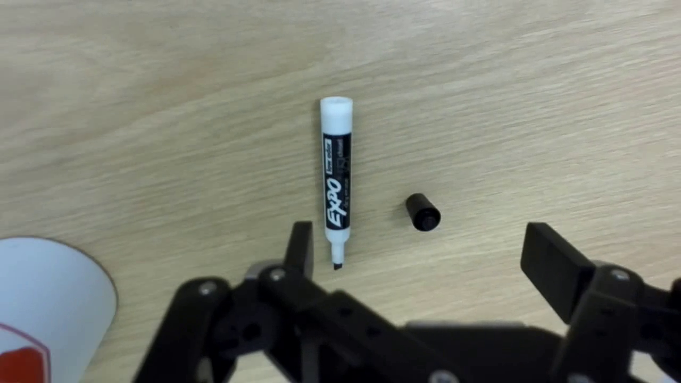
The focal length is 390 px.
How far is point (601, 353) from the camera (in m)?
0.077
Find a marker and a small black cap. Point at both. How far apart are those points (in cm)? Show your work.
Marker: pixel (334, 105), depth ≈ 21.1 cm
Small black cap: pixel (424, 214), depth ≈ 24.7 cm
Offset in the image plane ≈ 8.3 cm
Depth offset = 24.7 - 21.1 = 3.6 cm
Total distance = sqrt(offset in the image plane^2 + depth offset^2) = sqrt(8.3^2 + 3.6^2) = 9.0 cm
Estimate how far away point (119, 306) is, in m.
0.266
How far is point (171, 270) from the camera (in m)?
0.261
